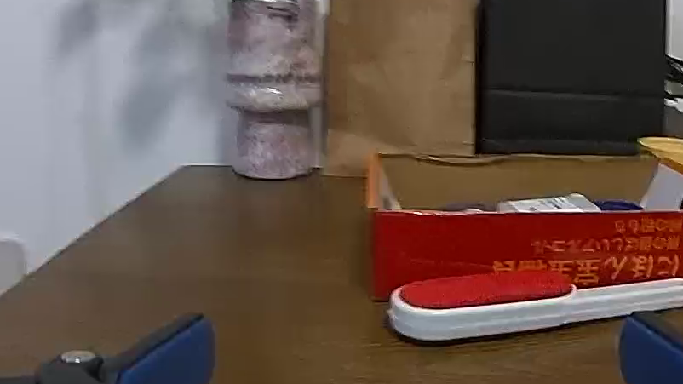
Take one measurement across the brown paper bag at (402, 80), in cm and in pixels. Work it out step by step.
True span ≈ 20.5 cm
Opposite edges: (326, 79), (474, 81)
Span in pixels = √((474 - 326)² + (81 - 79)²) = 148 px
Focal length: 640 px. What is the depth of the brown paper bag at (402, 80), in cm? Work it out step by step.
Distance from the camera = focal length · true span / span in pixels = 640 · 20.5 / 148 = 88.6 cm
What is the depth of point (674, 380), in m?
0.112
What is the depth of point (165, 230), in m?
0.602
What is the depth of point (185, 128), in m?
0.931
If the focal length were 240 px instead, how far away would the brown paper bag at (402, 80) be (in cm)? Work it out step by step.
Distance from the camera = focal length · true span / span in pixels = 240 · 20.5 / 148 = 33.2 cm
